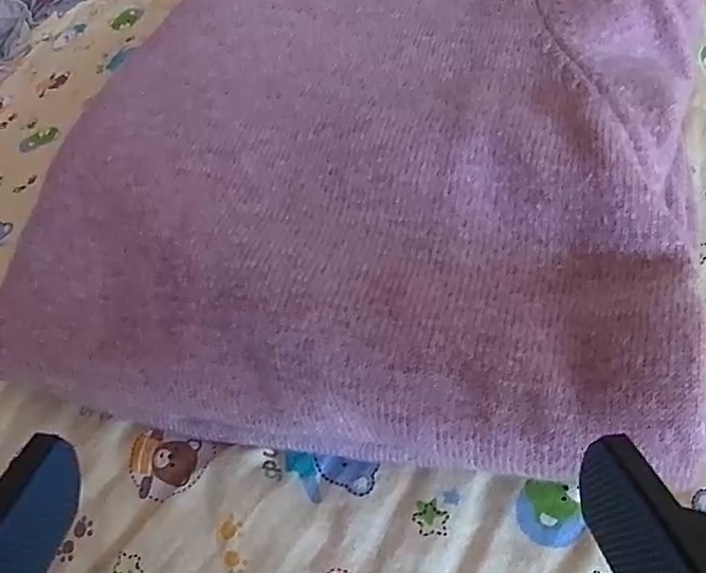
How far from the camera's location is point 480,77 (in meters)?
0.210

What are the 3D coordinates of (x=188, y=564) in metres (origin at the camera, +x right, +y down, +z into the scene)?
(-0.049, 0.085, 0.181)

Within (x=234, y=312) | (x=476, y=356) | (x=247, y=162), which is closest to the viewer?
(x=476, y=356)

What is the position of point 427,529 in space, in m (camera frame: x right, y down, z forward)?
(0.022, 0.071, 0.179)

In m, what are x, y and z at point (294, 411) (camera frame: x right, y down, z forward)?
(-0.015, 0.033, 0.171)

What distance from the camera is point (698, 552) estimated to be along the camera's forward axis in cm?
7.6

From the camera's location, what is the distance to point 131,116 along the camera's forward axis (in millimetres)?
222

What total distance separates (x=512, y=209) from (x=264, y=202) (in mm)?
72

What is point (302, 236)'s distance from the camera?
7.10 inches

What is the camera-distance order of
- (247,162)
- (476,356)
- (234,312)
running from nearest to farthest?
(476,356) → (234,312) → (247,162)

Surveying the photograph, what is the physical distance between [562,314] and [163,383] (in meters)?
0.112

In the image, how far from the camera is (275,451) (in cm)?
20.6

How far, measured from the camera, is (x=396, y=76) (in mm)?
218

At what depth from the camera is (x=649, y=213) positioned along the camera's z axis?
159 mm

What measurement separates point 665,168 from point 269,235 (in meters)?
0.118

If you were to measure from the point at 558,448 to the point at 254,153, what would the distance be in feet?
0.420

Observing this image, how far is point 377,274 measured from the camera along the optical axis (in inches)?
6.66

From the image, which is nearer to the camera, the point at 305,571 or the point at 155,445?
the point at 305,571

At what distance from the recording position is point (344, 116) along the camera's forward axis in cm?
20.4

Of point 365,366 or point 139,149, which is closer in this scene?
point 365,366

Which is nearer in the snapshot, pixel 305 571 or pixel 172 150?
pixel 305 571

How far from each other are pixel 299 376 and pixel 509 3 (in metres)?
0.169

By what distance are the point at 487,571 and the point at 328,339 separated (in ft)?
0.266
